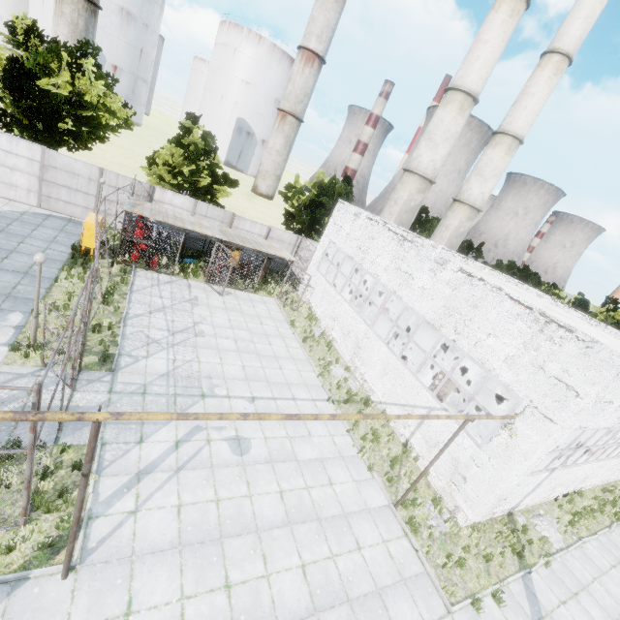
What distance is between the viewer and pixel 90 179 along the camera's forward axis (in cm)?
1967

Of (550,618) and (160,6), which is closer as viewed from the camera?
(550,618)

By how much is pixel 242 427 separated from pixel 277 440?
4.48 feet

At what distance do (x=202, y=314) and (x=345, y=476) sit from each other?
1066 cm

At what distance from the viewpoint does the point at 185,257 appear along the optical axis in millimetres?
21984

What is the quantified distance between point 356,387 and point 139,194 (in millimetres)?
19033

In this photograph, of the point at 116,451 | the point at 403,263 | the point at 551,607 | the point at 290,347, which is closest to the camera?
the point at 116,451

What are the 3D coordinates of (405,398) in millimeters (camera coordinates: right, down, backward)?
(4499, 4180, -14617)

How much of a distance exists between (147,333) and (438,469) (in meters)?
13.5

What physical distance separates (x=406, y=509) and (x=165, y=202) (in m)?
22.9

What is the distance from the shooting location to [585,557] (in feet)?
42.0

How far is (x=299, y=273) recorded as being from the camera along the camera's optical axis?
95.5ft

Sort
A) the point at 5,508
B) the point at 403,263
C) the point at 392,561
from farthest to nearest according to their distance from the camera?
the point at 403,263 → the point at 392,561 → the point at 5,508

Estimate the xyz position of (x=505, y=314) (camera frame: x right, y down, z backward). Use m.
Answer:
(7.24, 0.16, -11.50)

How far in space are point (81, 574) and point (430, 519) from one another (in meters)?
10.4

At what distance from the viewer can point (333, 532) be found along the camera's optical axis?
928cm

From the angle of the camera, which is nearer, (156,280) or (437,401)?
(437,401)

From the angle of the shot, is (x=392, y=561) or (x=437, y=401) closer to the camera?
(x=392, y=561)

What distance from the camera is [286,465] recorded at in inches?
418

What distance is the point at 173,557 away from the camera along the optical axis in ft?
23.6

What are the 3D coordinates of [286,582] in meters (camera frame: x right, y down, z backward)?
(-0.59, 6.75, -7.67)

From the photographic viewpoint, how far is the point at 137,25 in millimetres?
75188

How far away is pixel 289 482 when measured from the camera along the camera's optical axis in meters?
10.1
